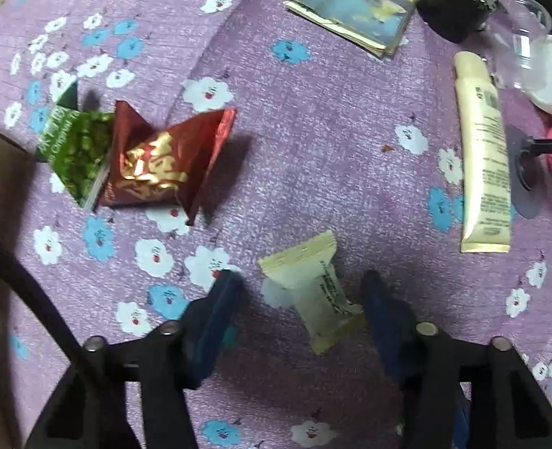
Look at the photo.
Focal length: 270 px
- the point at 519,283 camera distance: 12 centimeters
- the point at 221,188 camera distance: 11 centimeters
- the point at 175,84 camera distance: 11 centimeters
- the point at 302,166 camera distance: 11 centimeters
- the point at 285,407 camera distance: 11 centimeters
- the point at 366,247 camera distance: 11 centimeters
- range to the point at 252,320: 11 centimeters
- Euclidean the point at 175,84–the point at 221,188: 6 centimeters
